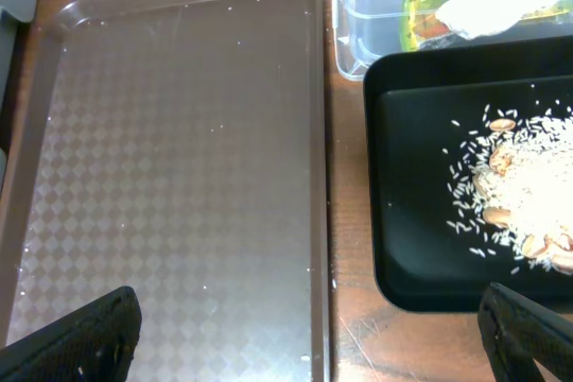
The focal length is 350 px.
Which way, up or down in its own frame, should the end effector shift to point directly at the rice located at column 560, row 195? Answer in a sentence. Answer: For pointing at the rice located at column 560, row 195, the required vertical shift in gripper coordinates is down.
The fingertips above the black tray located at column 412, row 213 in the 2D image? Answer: No.
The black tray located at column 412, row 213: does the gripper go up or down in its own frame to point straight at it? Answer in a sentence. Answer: For pointing at the black tray located at column 412, row 213, the required vertical shift in the tool frame is down.
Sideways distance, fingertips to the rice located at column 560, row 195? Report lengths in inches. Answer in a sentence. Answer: The lateral shift required before the jaws line up with the rice located at column 560, row 195 is 7.4 inches right.
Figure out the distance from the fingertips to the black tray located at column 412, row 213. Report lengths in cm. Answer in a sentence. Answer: The separation between the fingertips and the black tray located at column 412, row 213 measures 19.5 centimetres.
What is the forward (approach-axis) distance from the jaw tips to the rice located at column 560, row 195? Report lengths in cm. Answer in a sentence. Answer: The rice located at column 560, row 195 lies ahead of the gripper tips, along the gripper axis, by 15.6 centimetres.
